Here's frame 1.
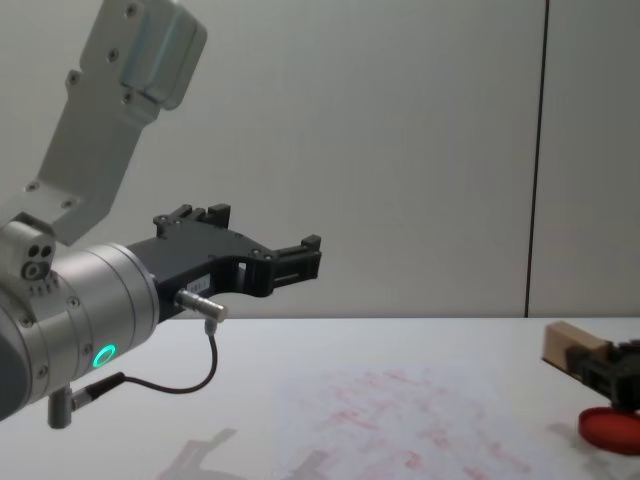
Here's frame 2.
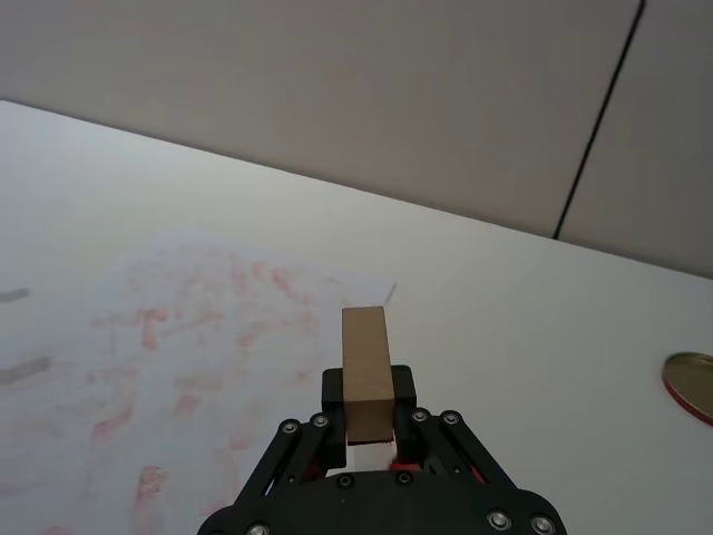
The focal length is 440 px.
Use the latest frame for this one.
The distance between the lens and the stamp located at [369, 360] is 6.3 in.
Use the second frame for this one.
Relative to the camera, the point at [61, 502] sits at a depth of 7.7 in.
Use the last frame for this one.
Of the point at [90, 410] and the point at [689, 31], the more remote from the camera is the point at [689, 31].
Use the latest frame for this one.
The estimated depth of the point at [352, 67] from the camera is 18.3 in.
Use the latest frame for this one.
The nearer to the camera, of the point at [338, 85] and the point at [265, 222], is the point at [265, 222].
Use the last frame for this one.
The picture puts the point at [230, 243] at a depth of 14.5 in.
